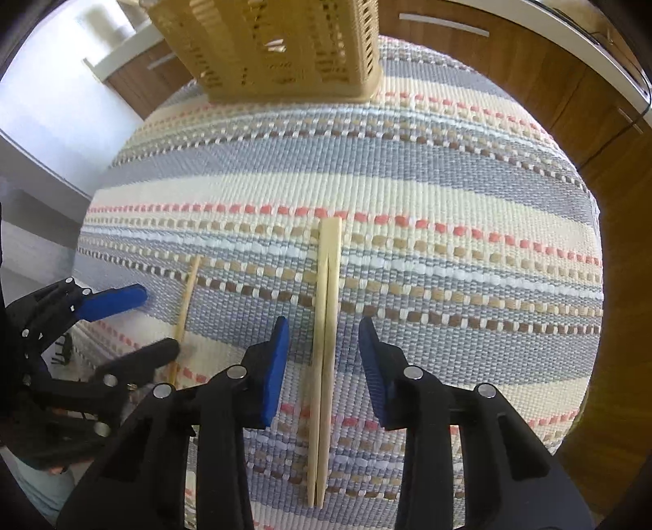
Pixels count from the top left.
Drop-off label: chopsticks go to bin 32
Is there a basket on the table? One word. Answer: Yes
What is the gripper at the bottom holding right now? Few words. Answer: Nothing, the jaws are open
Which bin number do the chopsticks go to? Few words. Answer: Bin 32
What's the camera depth reading for the striped woven cloth near (448, 184)? I need it in cm. Answer: 15.2 cm
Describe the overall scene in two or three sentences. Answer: A round surface covered with a striped woven cloth has light wooden sticks lying on it and a tan plastic basket at the far edge. Black gripper jaws with blue tips reach in from the bottom and left. Wood-fronted cabinets are visible in the background.
